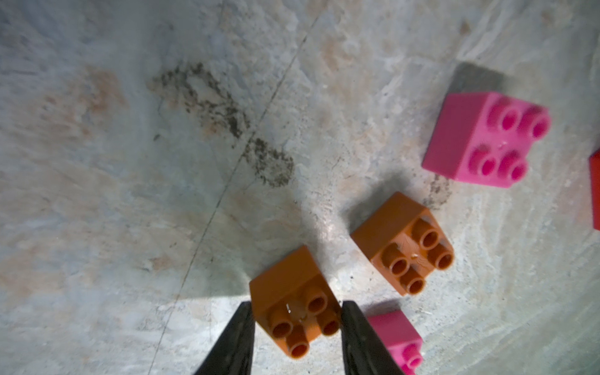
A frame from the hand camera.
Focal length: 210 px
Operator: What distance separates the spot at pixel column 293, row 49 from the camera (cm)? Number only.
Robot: 7.6
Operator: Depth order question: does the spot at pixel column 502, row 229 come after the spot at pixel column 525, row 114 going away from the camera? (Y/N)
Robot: Y.
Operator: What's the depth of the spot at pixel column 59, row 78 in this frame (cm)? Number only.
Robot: 6.4
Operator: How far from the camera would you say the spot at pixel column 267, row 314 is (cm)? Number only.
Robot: 8.3
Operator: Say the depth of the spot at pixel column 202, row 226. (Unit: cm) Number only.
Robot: 8.9
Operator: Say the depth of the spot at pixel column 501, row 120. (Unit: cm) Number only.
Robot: 7.9
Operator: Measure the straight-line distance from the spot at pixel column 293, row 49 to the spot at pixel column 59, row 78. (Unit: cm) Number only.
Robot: 7.4
